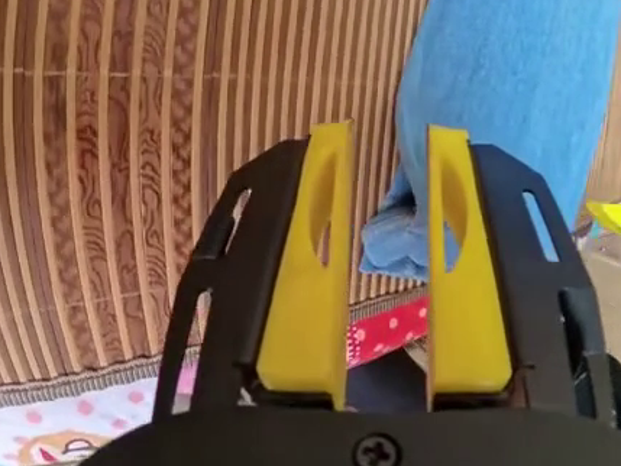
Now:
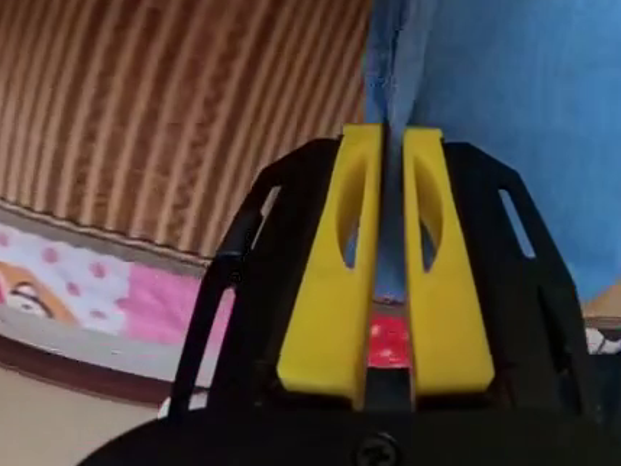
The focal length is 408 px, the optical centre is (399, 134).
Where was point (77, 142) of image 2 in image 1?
[61, 297]
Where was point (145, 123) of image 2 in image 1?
[124, 247]
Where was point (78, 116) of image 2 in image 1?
[51, 271]
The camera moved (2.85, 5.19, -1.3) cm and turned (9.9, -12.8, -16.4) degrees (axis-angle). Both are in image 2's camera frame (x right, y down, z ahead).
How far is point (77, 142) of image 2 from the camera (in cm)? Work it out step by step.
Match in image 1: (61, 297)
Lens distortion: too large to triangulate
Depth: about 16.9 cm
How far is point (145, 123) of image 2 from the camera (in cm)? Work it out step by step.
Match in image 1: (124, 247)
Lens distortion: too large to triangulate
Depth: about 18.4 cm
